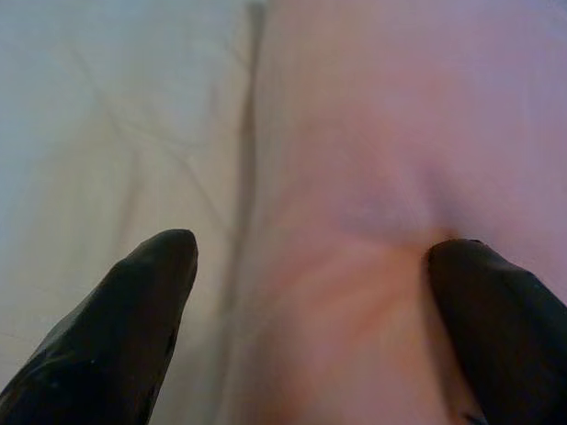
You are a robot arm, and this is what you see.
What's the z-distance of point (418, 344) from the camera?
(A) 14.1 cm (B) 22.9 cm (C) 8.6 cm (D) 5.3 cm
C
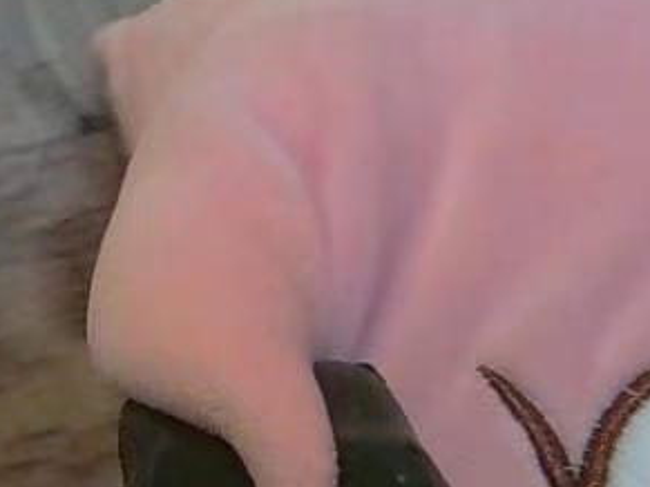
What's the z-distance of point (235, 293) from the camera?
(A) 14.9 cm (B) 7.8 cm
B
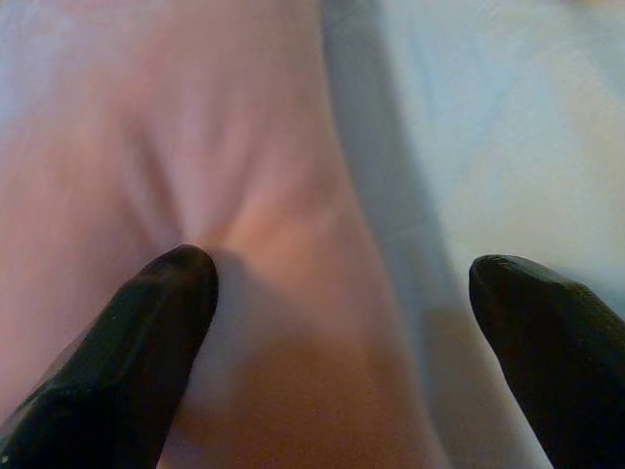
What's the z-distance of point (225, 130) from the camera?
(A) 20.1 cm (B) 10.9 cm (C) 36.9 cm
B
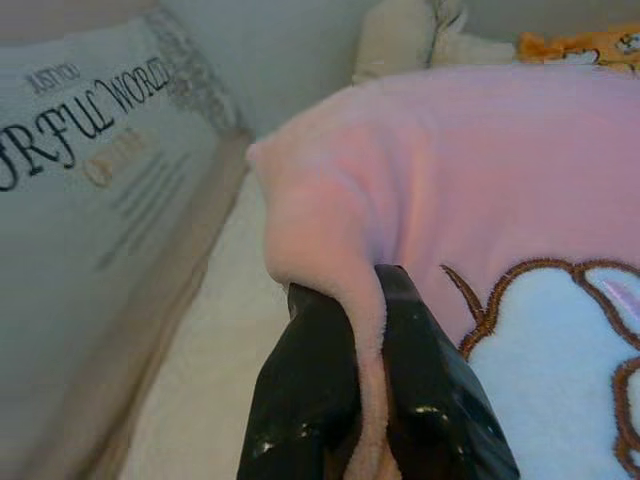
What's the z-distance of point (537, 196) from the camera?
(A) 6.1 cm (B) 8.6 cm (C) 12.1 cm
C
